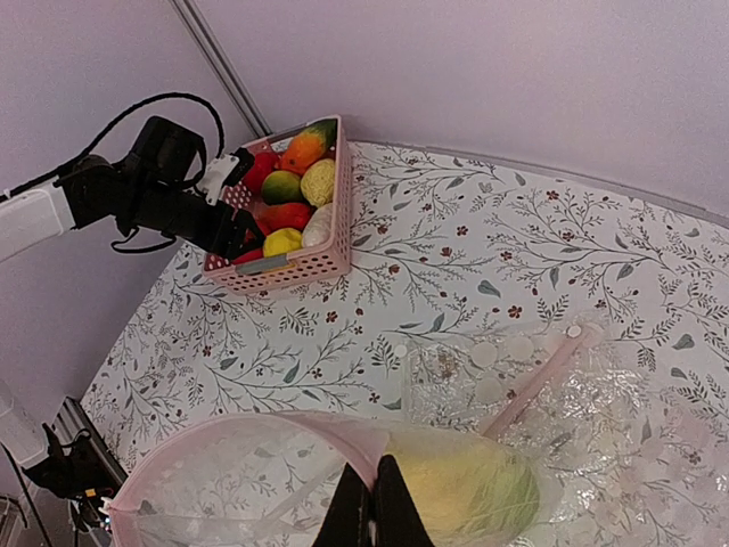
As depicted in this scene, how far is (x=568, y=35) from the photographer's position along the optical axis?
0.361 metres

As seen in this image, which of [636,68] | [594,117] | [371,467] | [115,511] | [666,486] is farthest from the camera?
[594,117]

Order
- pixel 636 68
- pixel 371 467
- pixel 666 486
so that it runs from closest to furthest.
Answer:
pixel 371 467 < pixel 666 486 < pixel 636 68

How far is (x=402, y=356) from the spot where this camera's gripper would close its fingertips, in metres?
0.360

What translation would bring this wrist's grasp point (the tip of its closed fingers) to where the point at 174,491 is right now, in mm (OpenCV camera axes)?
(-96, 57, 62)

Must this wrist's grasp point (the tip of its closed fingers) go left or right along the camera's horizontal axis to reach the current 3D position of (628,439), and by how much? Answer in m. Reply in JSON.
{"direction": "right", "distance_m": 0.270}

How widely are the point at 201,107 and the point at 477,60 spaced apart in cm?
56.2

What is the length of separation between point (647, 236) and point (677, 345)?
0.513ft

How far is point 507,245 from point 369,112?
1.149 ft

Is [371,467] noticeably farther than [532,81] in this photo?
No

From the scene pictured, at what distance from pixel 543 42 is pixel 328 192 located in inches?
14.51

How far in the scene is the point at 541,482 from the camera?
0.324 metres

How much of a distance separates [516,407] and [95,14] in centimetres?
86.8

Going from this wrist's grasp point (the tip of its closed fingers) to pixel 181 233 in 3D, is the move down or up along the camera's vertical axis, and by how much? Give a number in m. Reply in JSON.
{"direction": "up", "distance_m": 0.100}

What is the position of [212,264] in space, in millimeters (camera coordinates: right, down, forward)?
(-224, -10, 535)

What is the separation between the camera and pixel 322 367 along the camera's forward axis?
1.564 ft

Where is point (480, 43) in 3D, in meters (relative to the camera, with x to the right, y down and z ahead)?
(0.150, -0.300, 0.437)

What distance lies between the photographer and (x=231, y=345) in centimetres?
53.9

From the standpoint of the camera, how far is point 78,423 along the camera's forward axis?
1.814 feet

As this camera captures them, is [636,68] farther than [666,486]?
Yes

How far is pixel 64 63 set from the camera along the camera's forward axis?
1.465 feet

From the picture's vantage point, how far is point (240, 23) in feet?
1.939

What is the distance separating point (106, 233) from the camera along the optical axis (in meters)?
0.620

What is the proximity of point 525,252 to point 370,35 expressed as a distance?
38.6cm

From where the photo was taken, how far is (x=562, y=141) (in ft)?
1.629

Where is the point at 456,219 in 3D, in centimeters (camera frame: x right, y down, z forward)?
(12.7, -7.4, 53.8)

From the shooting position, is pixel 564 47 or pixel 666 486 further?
pixel 564 47
